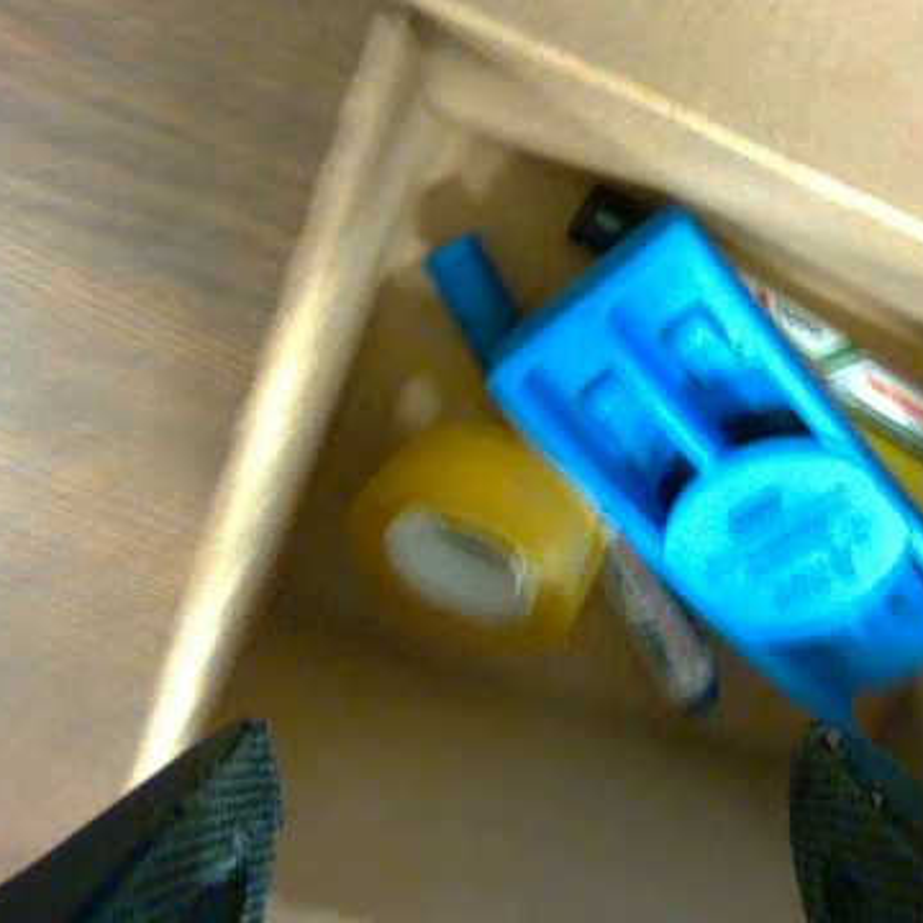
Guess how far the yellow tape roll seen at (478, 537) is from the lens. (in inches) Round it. Approx. 7 in
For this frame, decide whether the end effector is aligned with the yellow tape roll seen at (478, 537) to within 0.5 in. No
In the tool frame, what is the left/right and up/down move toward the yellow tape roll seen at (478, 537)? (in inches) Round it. Left: 1 in; down: 1 in
